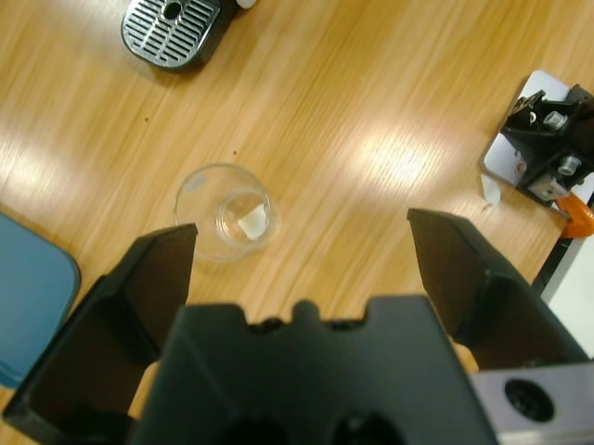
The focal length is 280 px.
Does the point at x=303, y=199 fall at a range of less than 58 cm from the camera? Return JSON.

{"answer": true}

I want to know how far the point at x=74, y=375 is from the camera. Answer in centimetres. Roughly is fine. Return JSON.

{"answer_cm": 6}

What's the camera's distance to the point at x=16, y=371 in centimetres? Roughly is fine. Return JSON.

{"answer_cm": 30}

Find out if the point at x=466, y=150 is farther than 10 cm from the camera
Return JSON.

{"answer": true}

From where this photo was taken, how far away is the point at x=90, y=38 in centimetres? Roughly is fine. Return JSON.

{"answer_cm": 28}

